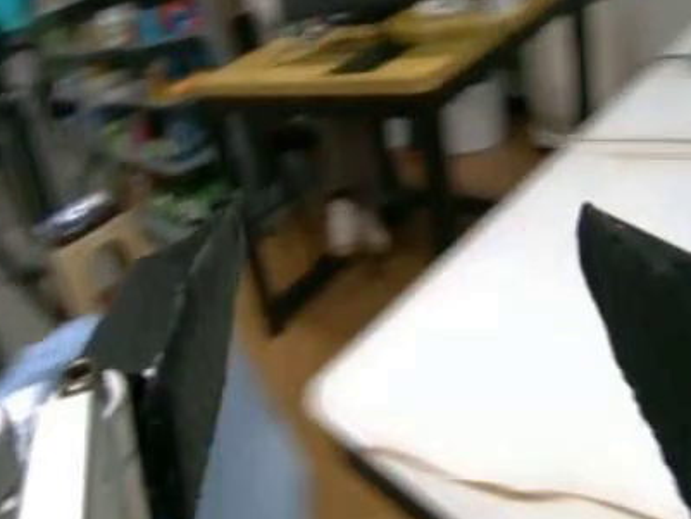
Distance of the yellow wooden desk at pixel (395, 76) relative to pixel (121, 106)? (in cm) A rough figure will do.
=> Best guess: 241 centimeters.
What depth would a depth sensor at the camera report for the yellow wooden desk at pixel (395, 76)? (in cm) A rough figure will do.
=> I'd estimate 118 centimeters.
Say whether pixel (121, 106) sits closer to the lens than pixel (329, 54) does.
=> No.
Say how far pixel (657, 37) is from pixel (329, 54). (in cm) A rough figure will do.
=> Somewhere around 168 centimeters.
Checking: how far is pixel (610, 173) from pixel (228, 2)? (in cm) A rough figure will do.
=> ~241 centimeters
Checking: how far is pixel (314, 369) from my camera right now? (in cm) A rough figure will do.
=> Estimated at 188 centimeters.
